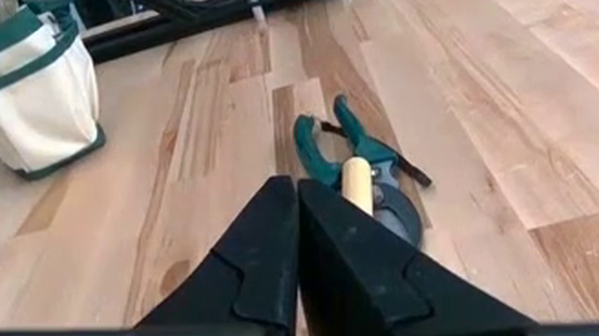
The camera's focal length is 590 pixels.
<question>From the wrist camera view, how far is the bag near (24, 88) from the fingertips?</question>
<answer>435 millimetres</answer>
